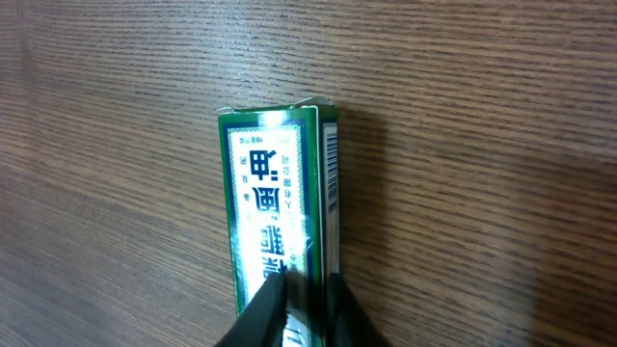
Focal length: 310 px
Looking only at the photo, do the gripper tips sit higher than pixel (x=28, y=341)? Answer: yes
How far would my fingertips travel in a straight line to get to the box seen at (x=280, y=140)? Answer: approx 0.045 meters
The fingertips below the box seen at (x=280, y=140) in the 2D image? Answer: yes
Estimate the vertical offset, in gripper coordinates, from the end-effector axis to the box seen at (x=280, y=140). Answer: up: 0.044 meters
